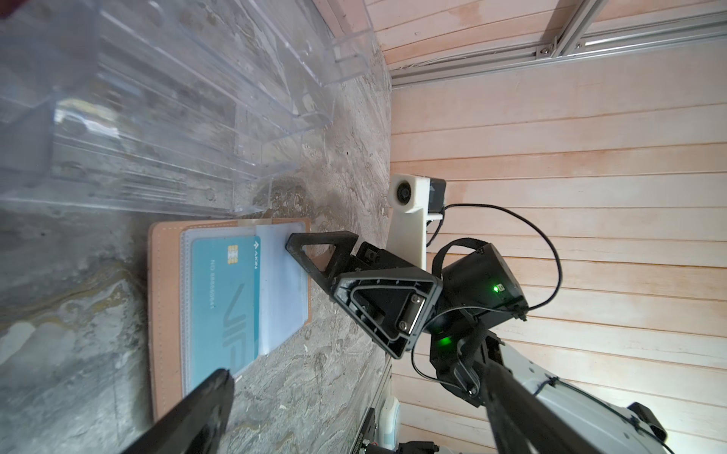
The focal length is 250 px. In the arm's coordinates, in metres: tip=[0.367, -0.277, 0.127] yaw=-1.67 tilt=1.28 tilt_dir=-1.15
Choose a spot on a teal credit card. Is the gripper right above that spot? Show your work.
Teal credit card: at (225, 259)
Where the gripper would land: (166, 342)
Error right in the image ≈ 0.036 m
Error up in the image ≈ 0.037 m
Image right, in the arm's axes = (cos(yaw), sin(yaw)) = (cos(-1.67), sin(-1.67)) = (-0.099, -0.995)
Image up, in the arm's axes = (-sin(yaw), cos(yaw)) = (0.995, -0.099)
Move = error right × image right + error up × image up = 0.036 × (-0.099, -0.995) + 0.037 × (0.995, -0.099) = (0.033, -0.039) m
Target = tip + move = (0.367, -0.277) + (0.033, -0.039) = (0.400, -0.316) m
Distance to move = √(0.033² + (-0.039)²) = 0.051 m
Lined up (within 0.02 m)? 0.051 ≥ 0.02, so no
